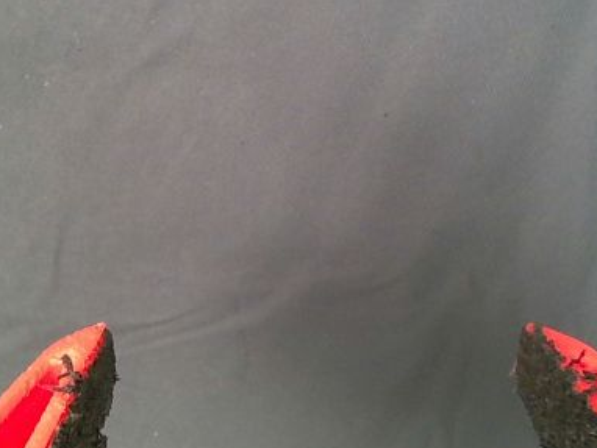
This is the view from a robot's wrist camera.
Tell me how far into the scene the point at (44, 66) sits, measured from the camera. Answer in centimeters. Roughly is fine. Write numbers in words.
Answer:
Twenty centimetres.
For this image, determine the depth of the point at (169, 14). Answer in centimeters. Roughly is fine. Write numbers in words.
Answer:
Nineteen centimetres.
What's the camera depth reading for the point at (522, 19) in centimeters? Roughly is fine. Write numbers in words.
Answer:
Twenty centimetres.
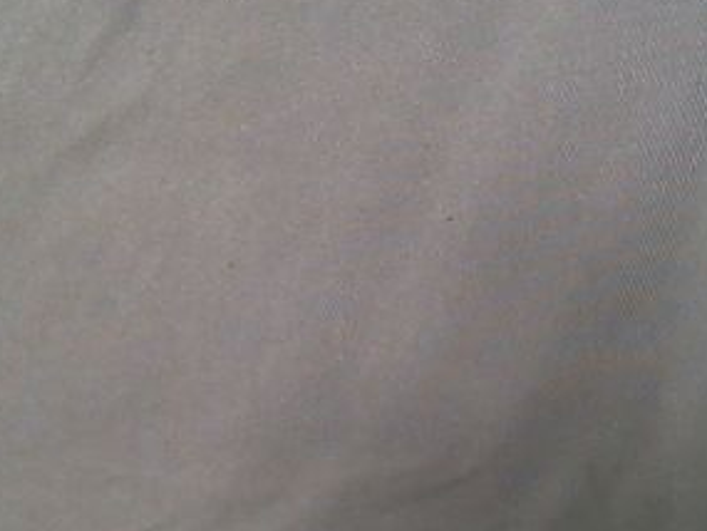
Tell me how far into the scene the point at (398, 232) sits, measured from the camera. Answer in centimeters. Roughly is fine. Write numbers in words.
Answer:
Twenty-two centimetres.
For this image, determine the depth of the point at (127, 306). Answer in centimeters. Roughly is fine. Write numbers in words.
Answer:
Twenty-two centimetres.
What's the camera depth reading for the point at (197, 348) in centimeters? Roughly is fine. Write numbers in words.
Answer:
Twenty-two centimetres.
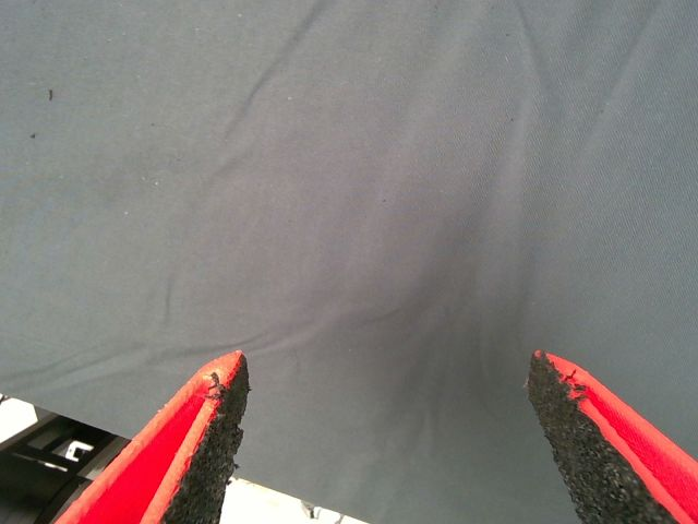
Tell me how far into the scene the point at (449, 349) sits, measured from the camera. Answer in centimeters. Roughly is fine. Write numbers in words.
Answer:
Twenty-four centimetres.
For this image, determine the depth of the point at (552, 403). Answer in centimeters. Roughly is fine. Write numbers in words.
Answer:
Nine centimetres.
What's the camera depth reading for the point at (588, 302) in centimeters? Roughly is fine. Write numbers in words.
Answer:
Twenty-three centimetres.
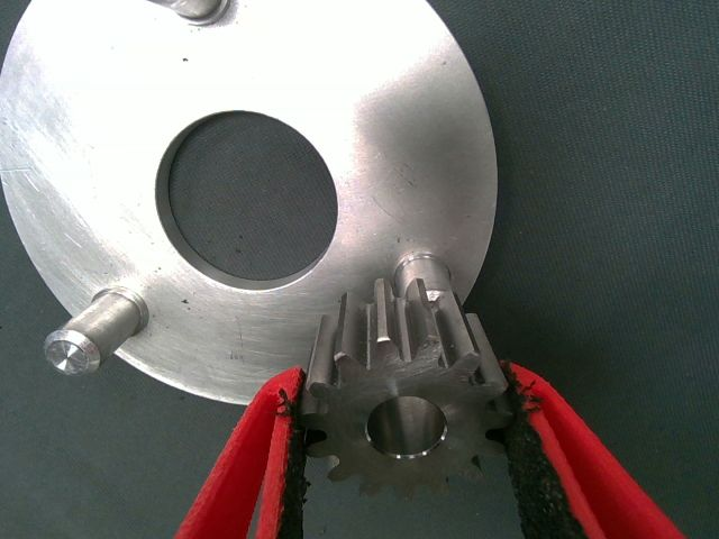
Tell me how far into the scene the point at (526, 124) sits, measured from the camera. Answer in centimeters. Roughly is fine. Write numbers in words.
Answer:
Eleven centimetres.
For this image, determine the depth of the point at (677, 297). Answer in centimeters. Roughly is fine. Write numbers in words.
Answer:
Thirteen centimetres.
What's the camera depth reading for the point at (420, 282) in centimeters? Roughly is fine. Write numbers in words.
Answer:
Nine centimetres.
